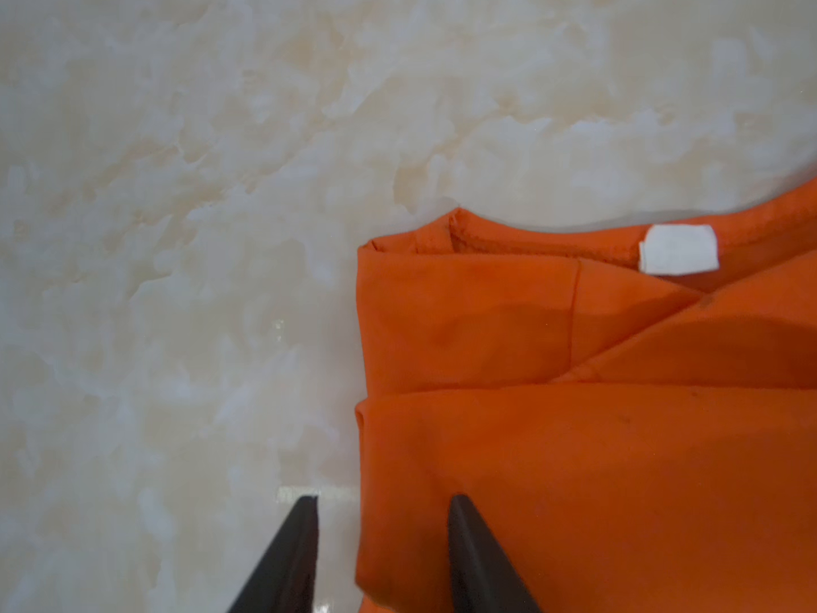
Operator: Up or down from the gripper's aim in the wrist cam: how far to the small white neck label?
Robot: Up by 0.038m.
Operator: If you want to line up with the small white neck label, is it a left or a right move?
Robot: Right.
Operator: find the forward offset of the small white neck label from the fingertips along the approach axis
Robot: 0.073m.
